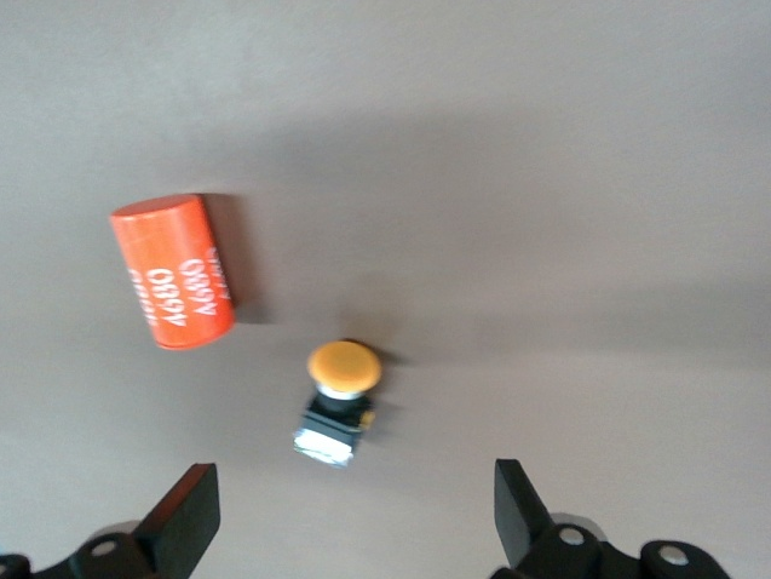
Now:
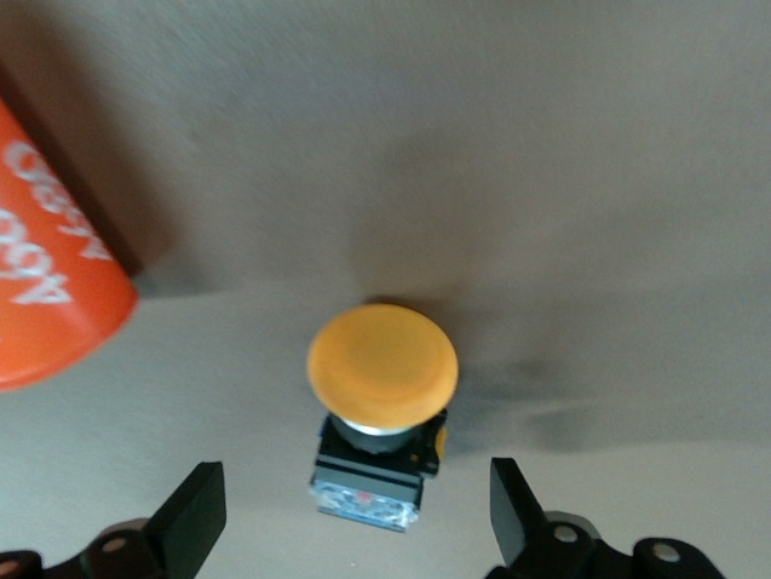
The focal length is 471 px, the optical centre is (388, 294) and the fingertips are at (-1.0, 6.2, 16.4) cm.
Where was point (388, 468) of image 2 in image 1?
[338, 421]
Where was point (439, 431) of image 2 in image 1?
[367, 412]
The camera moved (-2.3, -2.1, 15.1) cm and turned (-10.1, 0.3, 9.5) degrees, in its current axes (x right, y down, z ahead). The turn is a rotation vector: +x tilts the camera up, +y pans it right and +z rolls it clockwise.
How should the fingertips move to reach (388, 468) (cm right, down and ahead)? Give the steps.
Same point in image 1: (338, 421)
Lens distortion: small
Corrected for the turn = (338, 421) rotated by (10.1, -0.3, -9.5) degrees = (351, 342)
Parallax in y = 342 - 468 = -126 px
Pixels from centre = 342 - 294 = 48 px
Depth = (focal length × move down - pixels from centre × move ahead) / parallax = (471 × (-2.1) - 48 × 15.1) / (-126) = (-989.1 - 724.8) / (-126) = -1713.9 / (-126) = 13.6 cm
Right of the camera = (x - centre x) × depth / focal length = (388 - 388) × 13.6 / 471 = 0.0 cm
Down from the camera = (y - centre y) × depth / focal length = (468 - 294) × 13.6 / 471 = 5.0 cm
From the fingertips = (right, down, depth) - fingertips = (0.0, 5.0, 13.6) - (-1.0, 6.2, 16.4) = (1.0, -1.2, -2.8) cm
Is that point where the fingertips would close? maybe
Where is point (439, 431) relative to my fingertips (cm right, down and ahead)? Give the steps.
Same point in image 1: (367, 412)
Lens distortion: small
Corrected for the turn = (367, 412) rotated by (10.1, -0.3, -9.5) degrees = (378, 329)
Parallax in y = 329 - 431 = -102 px
Pixels from centre = 329 - 294 = 35 px
Depth = (focal length × move down - pixels from centre × move ahead) / parallax = (471 × (-2.1) - 35 × 15.1) / (-102) = (-989.1 - 528.5) / (-102) = -1517.6 / (-102) = 14.9 cm
Right of the camera = (x - centre x) × depth / focal length = (439 - 388) × 14.9 / 471 = 1.6 cm
Down from the camera = (y - centre y) × depth / focal length = (431 - 294) × 14.9 / 471 = 4.3 cm
From the fingertips = (right, down, depth) - fingertips = (1.6, 4.3, 14.9) - (-1.0, 6.2, 16.4) = (2.6, -1.9, -1.5) cm
Is that point where the fingertips would close? no
